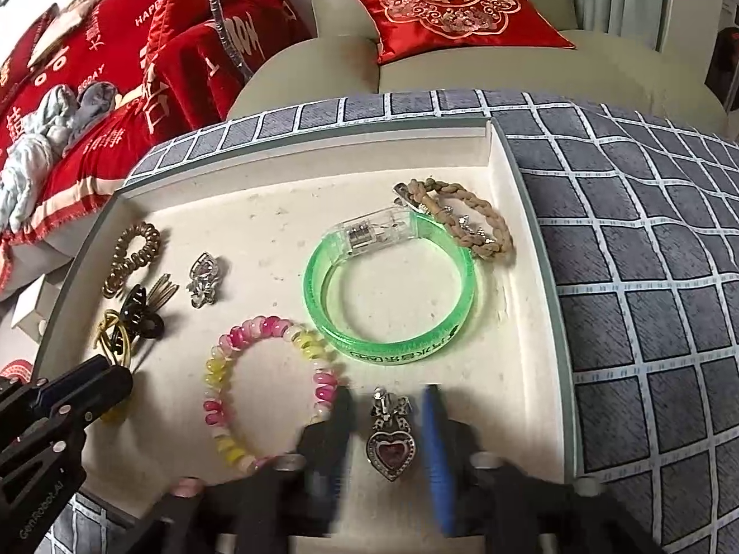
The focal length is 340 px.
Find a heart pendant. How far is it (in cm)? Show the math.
Position in the image: (392, 445)
Endpoints: (373, 432), (414, 439)
Span in the image = √((414 - 373)² + (439 - 432)²) = 42 px
Real span ≈ 1.5 cm
Distance = focal length · real span / span in the image = 340 · 1.5 / 42 = 12.1 cm
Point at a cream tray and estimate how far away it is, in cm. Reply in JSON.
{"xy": [258, 205], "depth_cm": 20.3}
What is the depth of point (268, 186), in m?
0.211
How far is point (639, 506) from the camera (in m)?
0.095
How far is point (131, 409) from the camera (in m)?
0.146
